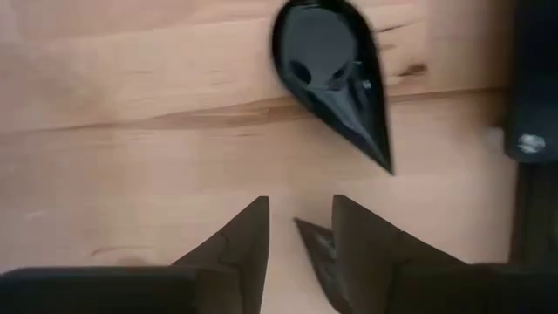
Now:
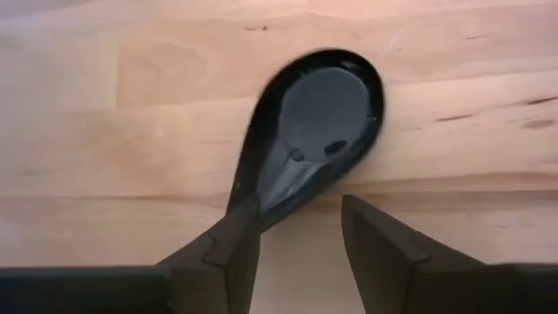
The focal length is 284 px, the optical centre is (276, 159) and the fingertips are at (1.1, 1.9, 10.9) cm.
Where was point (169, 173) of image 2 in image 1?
[100, 103]
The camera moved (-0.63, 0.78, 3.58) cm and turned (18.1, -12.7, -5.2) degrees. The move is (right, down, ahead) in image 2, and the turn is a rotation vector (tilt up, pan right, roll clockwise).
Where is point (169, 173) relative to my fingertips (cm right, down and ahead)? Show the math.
In image 1: (100, 103)
Lens distortion: small
With the camera's turn undone = (100, 103) rotated by (-18.1, 12.7, 5.2) degrees = (181, 184)
Disparity in x = 181 − 169 = 12 px
Pixels from centre = 181 − 276 = -95 px
Depth = (focal length × move right − pixels from centre × move ahead) / disparity = (284 × (-0.63) − (-95) × 3.58) / 12 = (-178.92 − (-340.1)) / 12 = 161.18 / 12 = 13.4 cm
Right of the camera = (x − centre x) × depth / focal length = (169 − 276) × 13.4 / 284 = -5.0 cm
Down from the camera = (y − centre y) × depth / focal length = (173 − 159) × 13.4 / 284 = 0.7 cm
Offset = (right, down, depth) − fingertips = (-5.0, 0.7, 13.4) − (1.1, 1.9, 10.9) = (-6.1, -1.2, 2.5) cm
Between the fingers? no
